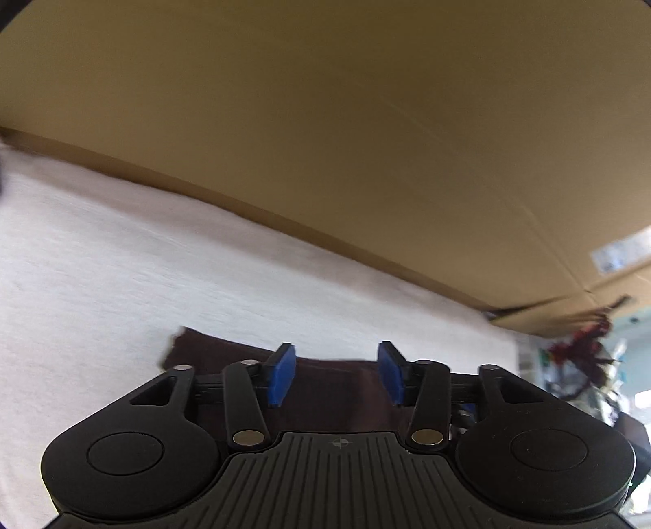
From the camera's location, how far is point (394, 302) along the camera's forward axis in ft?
1.05

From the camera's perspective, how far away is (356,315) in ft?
0.94

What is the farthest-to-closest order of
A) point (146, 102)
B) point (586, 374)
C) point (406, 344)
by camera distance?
point (586, 374) → point (406, 344) → point (146, 102)

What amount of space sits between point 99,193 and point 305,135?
0.574 feet

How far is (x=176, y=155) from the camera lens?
0.19m

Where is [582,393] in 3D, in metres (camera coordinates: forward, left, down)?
(0.423, -0.486, 0.235)

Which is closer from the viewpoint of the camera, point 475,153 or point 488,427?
point 488,427

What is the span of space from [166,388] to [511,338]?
0.51 m

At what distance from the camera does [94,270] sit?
0.562 ft

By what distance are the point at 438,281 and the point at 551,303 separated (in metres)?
0.18

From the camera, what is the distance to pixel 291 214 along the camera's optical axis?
24.9cm

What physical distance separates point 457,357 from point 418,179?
253 mm

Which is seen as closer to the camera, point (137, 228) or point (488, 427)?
point (488, 427)

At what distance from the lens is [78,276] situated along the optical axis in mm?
163

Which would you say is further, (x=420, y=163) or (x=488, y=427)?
(x=420, y=163)

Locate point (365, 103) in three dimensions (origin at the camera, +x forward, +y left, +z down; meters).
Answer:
(0.140, -0.014, -0.089)

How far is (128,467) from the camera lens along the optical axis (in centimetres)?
4.3

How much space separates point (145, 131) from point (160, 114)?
25mm

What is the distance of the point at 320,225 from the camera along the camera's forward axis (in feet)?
0.86

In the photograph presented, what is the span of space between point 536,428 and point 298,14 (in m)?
0.17

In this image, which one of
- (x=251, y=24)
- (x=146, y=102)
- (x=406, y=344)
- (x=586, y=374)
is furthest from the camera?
(x=586, y=374)

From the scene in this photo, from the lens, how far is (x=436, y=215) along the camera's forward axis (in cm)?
22.6

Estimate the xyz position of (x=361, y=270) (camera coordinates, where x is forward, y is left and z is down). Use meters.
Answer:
(0.306, -0.024, -0.005)
